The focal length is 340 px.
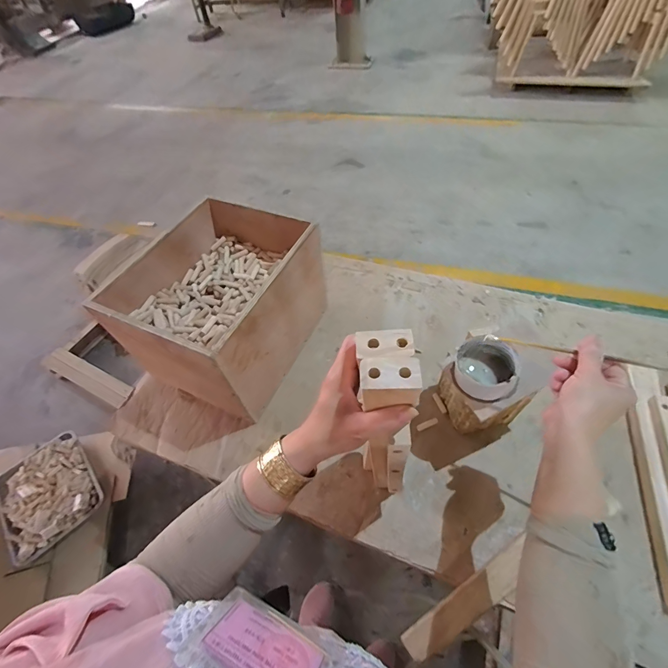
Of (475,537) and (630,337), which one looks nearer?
(475,537)

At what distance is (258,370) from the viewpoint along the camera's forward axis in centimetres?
59.2

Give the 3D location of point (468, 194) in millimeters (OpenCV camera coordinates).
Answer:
(950, -990, 2416)

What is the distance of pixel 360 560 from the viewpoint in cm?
120.1

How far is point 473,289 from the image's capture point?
0.82 meters

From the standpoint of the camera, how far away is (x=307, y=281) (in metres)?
0.66

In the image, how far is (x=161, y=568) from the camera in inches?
12.88

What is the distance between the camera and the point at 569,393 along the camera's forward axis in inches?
14.30

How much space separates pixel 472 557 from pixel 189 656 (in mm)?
428

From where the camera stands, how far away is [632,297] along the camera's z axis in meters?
1.80

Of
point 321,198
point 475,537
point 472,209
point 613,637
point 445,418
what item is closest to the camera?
point 613,637

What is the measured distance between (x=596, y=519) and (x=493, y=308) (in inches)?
21.30

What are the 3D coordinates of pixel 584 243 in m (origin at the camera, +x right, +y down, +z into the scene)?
(1.534, -0.557, 2.094)

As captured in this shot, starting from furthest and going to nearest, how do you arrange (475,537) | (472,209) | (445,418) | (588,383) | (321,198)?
(321,198) > (472,209) > (445,418) > (475,537) > (588,383)

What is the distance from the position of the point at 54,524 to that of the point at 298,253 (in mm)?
1387

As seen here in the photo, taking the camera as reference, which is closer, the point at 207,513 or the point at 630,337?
the point at 207,513

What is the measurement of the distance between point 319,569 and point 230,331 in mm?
1130

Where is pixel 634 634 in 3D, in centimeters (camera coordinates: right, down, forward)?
(39.5, 39.5, 44.9)

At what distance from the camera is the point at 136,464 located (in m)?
1.48

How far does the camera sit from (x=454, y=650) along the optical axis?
1024 millimetres

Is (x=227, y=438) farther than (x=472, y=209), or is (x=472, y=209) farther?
(x=472, y=209)

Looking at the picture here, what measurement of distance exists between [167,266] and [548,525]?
700 mm

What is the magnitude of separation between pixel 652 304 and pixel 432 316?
69.27 inches
